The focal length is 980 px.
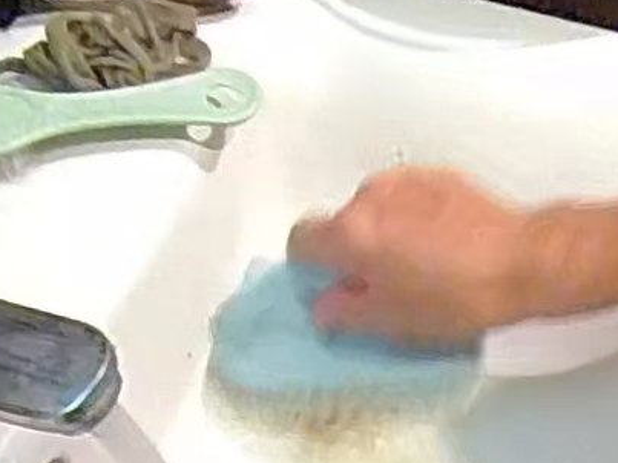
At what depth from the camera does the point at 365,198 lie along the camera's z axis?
0.387 meters

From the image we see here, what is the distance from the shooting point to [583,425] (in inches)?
15.55

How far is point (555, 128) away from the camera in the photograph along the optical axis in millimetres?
442

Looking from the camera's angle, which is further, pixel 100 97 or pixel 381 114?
pixel 381 114

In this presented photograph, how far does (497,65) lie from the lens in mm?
434

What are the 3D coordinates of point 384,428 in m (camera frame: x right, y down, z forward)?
(0.034, 0.091, 0.445)

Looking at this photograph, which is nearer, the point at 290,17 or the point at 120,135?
the point at 120,135

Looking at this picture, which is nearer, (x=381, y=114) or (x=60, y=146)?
(x=60, y=146)

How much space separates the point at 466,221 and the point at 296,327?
10.3 cm

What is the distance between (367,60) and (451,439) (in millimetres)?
172

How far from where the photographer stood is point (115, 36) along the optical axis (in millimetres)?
392

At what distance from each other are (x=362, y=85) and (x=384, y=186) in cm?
7.0

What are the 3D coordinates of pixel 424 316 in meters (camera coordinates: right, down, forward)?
(0.045, 0.033, 0.377)

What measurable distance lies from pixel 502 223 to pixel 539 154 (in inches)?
3.87

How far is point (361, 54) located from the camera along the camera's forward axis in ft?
1.437

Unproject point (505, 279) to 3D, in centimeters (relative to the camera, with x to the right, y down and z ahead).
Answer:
(7.2, 1.8, 35.7)

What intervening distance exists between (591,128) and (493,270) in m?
0.118

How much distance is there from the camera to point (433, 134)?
44.9 cm

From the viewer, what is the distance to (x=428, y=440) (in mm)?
437

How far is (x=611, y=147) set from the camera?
1.448 ft

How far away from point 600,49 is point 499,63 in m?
0.045
